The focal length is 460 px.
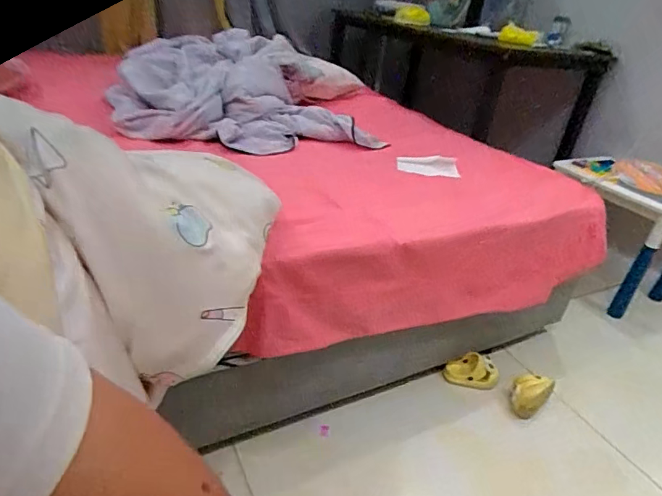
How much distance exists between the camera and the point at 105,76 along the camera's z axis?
1.294m

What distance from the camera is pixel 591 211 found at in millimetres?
1168

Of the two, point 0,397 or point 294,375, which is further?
point 294,375

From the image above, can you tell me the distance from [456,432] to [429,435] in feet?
0.222

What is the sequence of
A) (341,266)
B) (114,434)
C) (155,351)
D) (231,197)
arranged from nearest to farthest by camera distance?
1. (114,434)
2. (155,351)
3. (231,197)
4. (341,266)

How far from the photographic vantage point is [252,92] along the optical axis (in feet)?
4.572

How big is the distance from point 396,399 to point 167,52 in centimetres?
117.0

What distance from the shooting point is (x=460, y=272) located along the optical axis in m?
0.991

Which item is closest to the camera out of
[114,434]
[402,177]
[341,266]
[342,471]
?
[114,434]

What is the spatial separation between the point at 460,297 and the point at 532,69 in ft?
3.762

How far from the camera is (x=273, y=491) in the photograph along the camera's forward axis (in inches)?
33.87

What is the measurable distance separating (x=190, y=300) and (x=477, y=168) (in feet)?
3.039

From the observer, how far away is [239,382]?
0.826 meters

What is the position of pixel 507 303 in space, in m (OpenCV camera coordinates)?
(0.409, 0.129, 1.072)

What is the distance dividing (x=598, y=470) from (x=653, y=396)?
350 millimetres

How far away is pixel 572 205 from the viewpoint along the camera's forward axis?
1120 millimetres

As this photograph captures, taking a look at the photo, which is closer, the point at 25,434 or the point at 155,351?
the point at 25,434

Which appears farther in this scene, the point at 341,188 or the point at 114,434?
the point at 341,188

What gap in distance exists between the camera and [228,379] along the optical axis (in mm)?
817

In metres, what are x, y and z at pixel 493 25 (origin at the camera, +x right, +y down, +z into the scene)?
(0.746, -1.021, 2.125)

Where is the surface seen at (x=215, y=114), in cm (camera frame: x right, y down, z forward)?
(-30.5, -35.2, 121.9)

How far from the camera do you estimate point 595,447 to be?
3.491 ft

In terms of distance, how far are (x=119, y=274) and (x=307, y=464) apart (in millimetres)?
583
